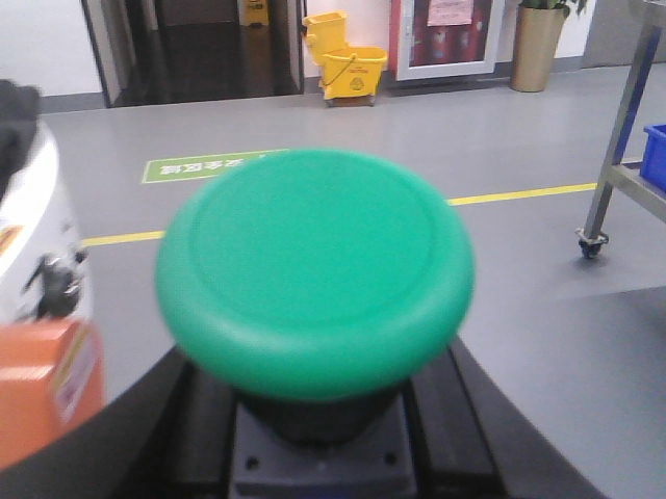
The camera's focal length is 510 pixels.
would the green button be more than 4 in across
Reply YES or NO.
NO.
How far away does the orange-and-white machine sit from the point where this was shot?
19.3 in.
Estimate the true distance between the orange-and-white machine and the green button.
19.9 in.
